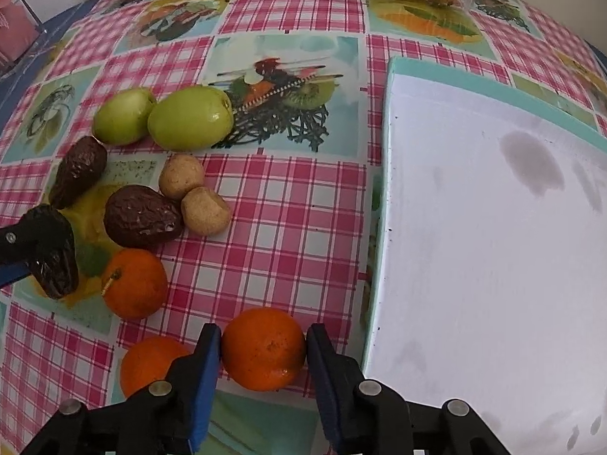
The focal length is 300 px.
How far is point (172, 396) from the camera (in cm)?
7.1
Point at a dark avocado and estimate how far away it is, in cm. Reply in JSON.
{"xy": [140, 217], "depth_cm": 13.9}
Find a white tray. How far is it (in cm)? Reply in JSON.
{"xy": [514, 273], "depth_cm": 11.8}
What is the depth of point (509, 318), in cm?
11.3
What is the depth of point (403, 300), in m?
0.128
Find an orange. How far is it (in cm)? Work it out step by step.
Pixel: (263, 343)
Edges: (263, 307), (263, 391)
Size in pixels = 391 − 307 = 84 px
Physical size ≈ 3.3 cm
Depth = focal length × physical size / size in pixels = 300 × 3.3 / 84 = 11.8 cm
